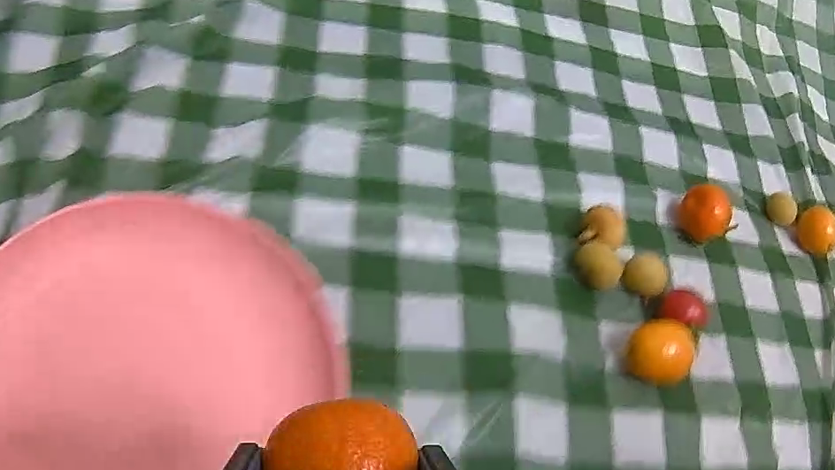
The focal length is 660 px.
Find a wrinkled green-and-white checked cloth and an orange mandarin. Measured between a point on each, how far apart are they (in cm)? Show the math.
Wrinkled green-and-white checked cloth: at (449, 20), depth ≈ 47.8 cm
Orange mandarin: at (340, 468), depth ≈ 12.5 cm
Gap in the image plane ≈ 26.5 cm
Depth gap = 47.8 − 12.5 = 35.3 cm
Distance = √(gap in the image plane² + depth gap²) = √(26.5² + 35.3²) = 44.1 cm
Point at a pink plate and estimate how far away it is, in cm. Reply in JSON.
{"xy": [113, 357], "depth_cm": 30.8}
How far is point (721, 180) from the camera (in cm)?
44.5
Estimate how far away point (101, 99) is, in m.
0.385
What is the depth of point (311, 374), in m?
0.308
